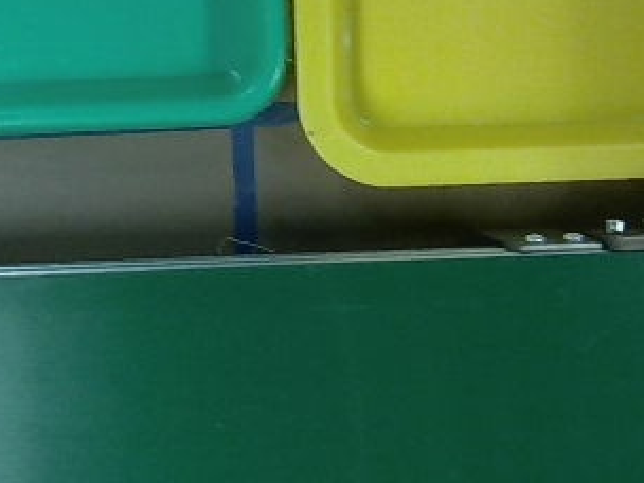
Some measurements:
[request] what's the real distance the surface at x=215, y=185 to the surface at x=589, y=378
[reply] about 0.175 m
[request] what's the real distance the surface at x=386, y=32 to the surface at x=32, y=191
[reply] about 0.167 m
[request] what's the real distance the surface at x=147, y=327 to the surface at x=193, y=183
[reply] about 0.086 m
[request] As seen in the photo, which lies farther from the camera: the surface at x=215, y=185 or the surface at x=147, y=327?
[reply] the surface at x=215, y=185
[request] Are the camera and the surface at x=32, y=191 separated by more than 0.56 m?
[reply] no
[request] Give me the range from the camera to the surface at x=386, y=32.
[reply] about 0.428 m
